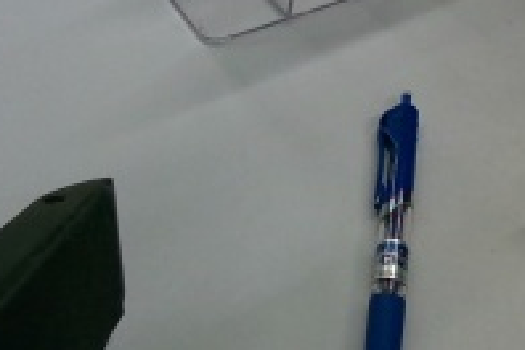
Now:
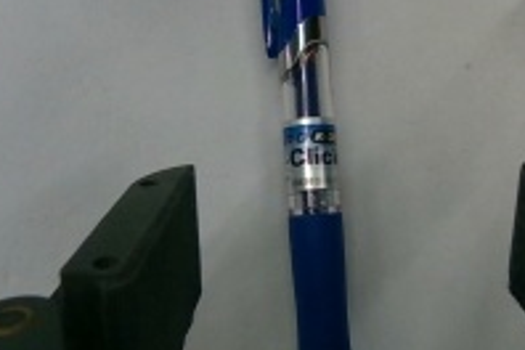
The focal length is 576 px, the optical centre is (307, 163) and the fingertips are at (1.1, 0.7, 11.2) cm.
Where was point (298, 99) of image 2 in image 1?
[390, 229]
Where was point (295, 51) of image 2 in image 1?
[394, 204]
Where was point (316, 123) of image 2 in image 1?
[399, 242]
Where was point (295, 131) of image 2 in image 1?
[386, 244]
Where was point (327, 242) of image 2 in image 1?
[394, 313]
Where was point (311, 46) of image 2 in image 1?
[403, 205]
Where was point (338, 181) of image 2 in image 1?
[406, 281]
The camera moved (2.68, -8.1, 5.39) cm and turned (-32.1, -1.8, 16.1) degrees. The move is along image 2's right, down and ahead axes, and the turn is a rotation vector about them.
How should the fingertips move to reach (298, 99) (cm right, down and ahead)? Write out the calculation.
Same point in image 1: (390, 229)
Lens distortion: small
Without the rotation = (390, 229) rotated by (32.1, 1.8, -16.1) degrees = (386, -142)
Shift in y = -142 - 99 = -241 px
Pixels from centre = -142 - 163 = -305 px
Depth = (focal length × move down - pixels from centre × move ahead) / shift = (576 × (-8.1) - (-305) × 5.39) / (-241) = (-4665.6 - (-1643.95)) / (-241) = -3021.65 / (-241) = 12.5 cm
Right of the camera = (x - centre x) × depth / focal length = (298 - 307) × 12.5 / 576 = -0.2 cm
Down from the camera = (y - centre y) × depth / focal length = (99 - 163) × 12.5 / 576 = -1.4 cm
From the fingertips = (right, down, depth) - fingertips = (-0.2, -1.4, 12.5) - (1.1, 0.7, 11.2) = (-1.3, -2.1, 1.3) cm
Is that point where the fingertips would close? no
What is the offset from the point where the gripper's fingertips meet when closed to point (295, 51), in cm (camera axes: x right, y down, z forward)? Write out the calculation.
Same point in image 1: (394, 204)
Lens distortion: small
Without the rotation = (394, 204) rotated by (32.1, 1.8, -16.1) degrees = (385, -175)
Shift in y = -175 - 51 = -226 px
Pixels from centre = -175 - 163 = -338 px
Depth = (focal length × move down - pixels from centre × move ahead) / shift = (576 × (-8.1) - (-338) × 5.39) / (-226) = (-4665.6 - (-1821.82)) / (-226) = -2843.78 / (-226) = 12.6 cm
Right of the camera = (x - centre x) × depth / focal length = (295 - 307) × 12.6 / 576 = -0.3 cm
Down from the camera = (y - centre y) × depth / focal length = (51 - 163) × 12.6 / 576 = -2.5 cm
From the fingertips = (right, down, depth) - fingertips = (-0.3, -2.5, 12.6) - (1.1, 0.7, 11.2) = (-1.4, -3.2, 1.4) cm
Is that point where the fingertips would close? no
